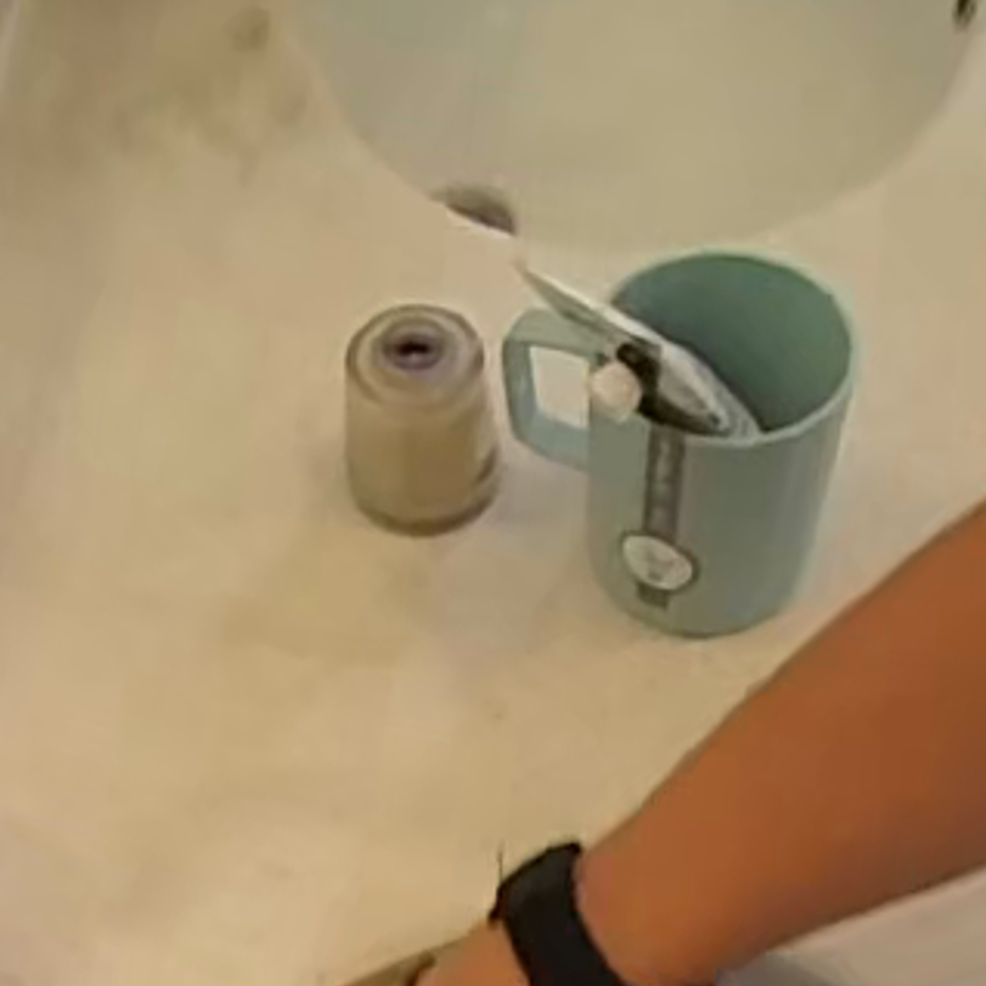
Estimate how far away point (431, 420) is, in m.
0.59
